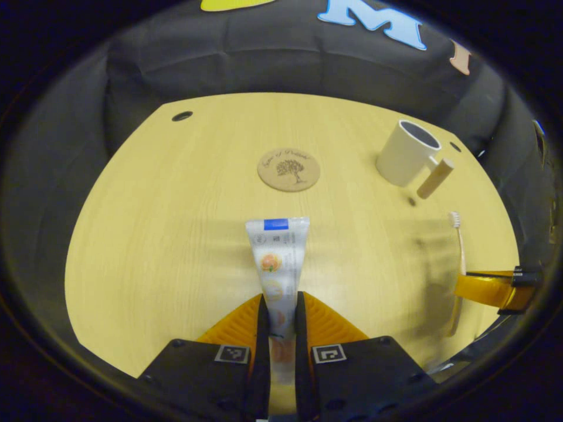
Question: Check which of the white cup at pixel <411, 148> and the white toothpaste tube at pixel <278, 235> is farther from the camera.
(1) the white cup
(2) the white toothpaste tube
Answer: (1) the white cup

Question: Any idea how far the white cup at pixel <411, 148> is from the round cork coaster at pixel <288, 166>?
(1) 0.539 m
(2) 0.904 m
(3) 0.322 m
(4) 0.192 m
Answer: (4) 0.192 m

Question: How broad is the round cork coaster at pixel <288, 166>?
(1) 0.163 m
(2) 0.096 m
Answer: (2) 0.096 m

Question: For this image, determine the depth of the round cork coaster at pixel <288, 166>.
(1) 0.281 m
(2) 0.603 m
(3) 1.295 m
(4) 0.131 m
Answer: (1) 0.281 m

